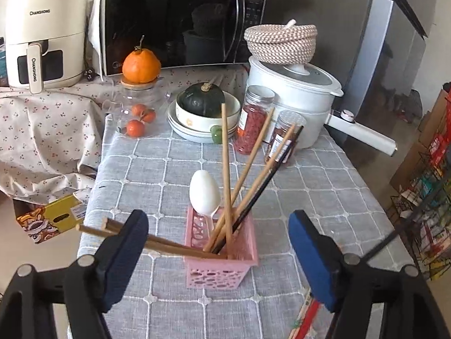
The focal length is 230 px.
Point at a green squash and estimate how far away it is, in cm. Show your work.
Location: (201, 98)
Opposite edges: (181, 92), (221, 104)
Size in the image = sqrt((221 - 181)^2 + (104 - 92)^2) = 42 px
Actual size: about 9.3 cm
Depth = focal length * actual size / size in the image = 230 * 9.3 / 42 = 50.9 cm
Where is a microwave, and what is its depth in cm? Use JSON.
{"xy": [193, 19], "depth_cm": 50.5}
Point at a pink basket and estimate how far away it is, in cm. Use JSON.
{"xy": [203, 272], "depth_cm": 23.6}
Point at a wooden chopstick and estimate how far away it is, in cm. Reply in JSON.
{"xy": [209, 244], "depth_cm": 25.9}
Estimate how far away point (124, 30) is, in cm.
43.3
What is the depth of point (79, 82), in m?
0.516
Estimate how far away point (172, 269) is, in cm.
28.9
